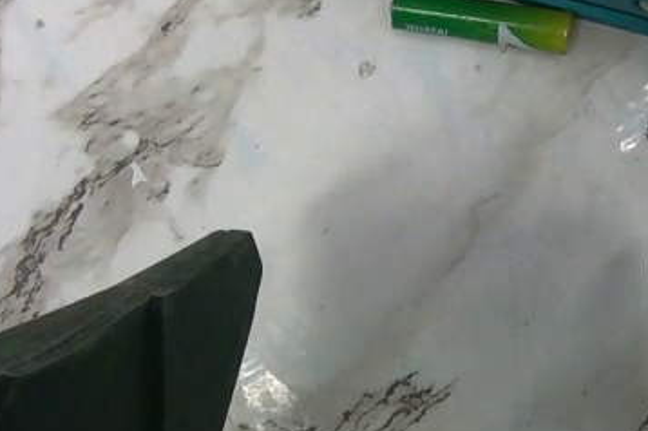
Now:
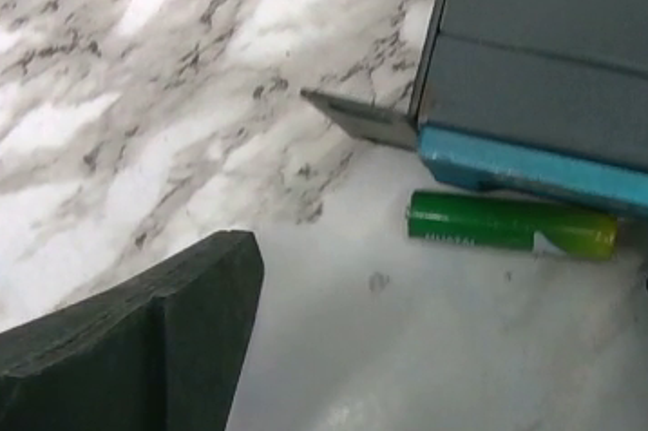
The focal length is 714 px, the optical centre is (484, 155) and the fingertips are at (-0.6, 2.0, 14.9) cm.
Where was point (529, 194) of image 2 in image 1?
out of view
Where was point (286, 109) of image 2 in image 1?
out of view
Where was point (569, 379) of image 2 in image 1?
[525, 158]
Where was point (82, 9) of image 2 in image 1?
out of view
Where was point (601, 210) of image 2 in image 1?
[558, 3]
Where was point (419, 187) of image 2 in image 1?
out of view
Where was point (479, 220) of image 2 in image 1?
[453, 14]
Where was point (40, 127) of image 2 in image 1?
out of view
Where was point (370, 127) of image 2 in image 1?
out of view
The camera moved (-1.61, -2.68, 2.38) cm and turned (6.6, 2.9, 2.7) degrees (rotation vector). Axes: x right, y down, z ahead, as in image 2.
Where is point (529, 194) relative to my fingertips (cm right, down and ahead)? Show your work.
Same point in image 1: out of view, so can't triangulate
Depth ≈ 14.7 cm
Right of the camera = (x - centre x) · depth / focal length = (529 - 484) · 14.7 / 714 = 0.9 cm
Down from the camera = (y - centre y) · depth / focal length = (194 - 155) · 14.7 / 714 = 0.8 cm
From the fingertips = (right, down, depth) - fingertips = (0.9, 0.8, 14.7) - (-0.6, 2.0, 14.9) = (1.5, -1.2, -0.2) cm
Is that point where the fingertips would close? maybe
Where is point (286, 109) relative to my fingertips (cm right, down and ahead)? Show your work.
Same point in image 1: out of view, so can't triangulate
Depth ≈ 16.1 cm
Right of the camera = (x - centre x) · depth / focal length = (286 - 484) · 16.1 / 714 = -4.5 cm
Down from the camera = (y - centre y) · depth / focal length = (109 - 155) · 16.1 / 714 = -1.0 cm
From the fingertips = (right, down, depth) - fingertips = (-4.5, -1.0, 16.1) - (-0.6, 2.0, 14.9) = (-3.9, -3.0, 1.2) cm
Is that point where the fingertips would close? no
